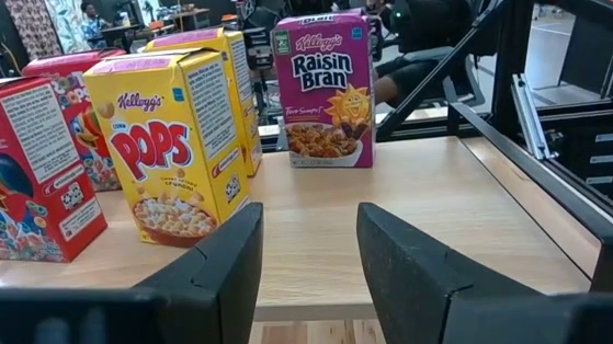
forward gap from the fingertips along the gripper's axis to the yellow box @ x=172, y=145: 10.0 centimeters.
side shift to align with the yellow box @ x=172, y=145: Left 7.4 centimeters.
